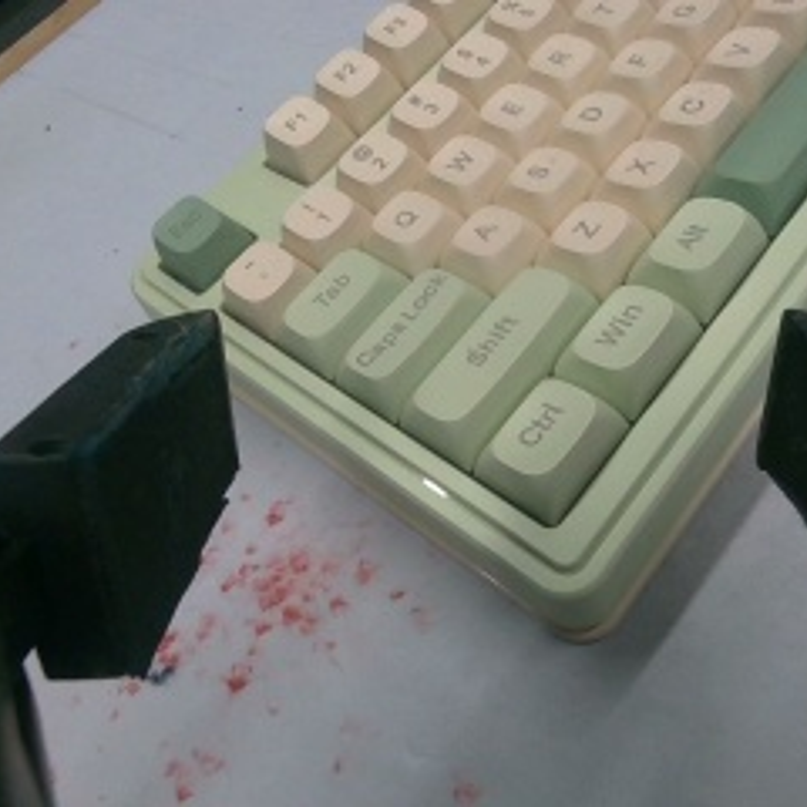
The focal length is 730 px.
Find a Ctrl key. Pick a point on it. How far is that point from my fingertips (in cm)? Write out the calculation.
Where the fingertips would meet: at (493, 373), depth ≈ 10.8 cm
Ctrl key: at (546, 452), depth ≈ 12.0 cm
Ahead = object depth - fingertip depth = 12.0 - 10.8 = 1.2 cm
Right of the fingertips ≈ 0.9 cm
Down from the fingertips ≈ 1.2 cm
Straight-line distance = sqrt(ahead^2 + right^2 + down^2) = sqrt(1.2^2 + 0.9^2 + 1.2^2) = 1.9 cm
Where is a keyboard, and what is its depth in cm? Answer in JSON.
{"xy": [516, 233], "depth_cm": 14.6}
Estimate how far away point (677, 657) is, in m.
0.124
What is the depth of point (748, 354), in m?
0.128
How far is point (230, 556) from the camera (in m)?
0.163
